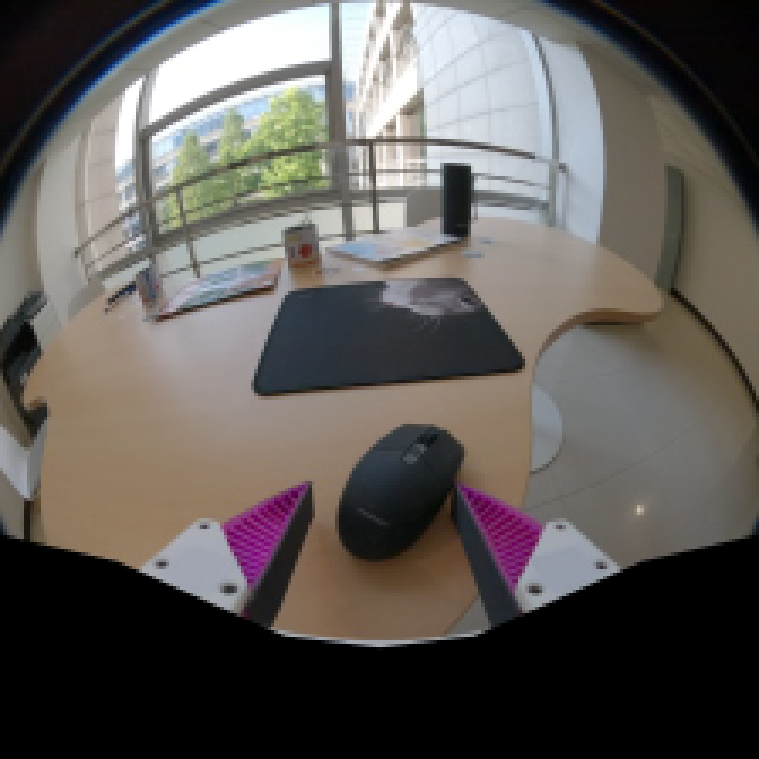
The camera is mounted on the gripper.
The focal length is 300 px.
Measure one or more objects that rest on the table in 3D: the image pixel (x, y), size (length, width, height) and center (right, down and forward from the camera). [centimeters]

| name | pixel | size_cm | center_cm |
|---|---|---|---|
| black computer mouse | [391, 496] | [9.9, 5.5, 4.7] | [1.5, 7.1, 18.1] |

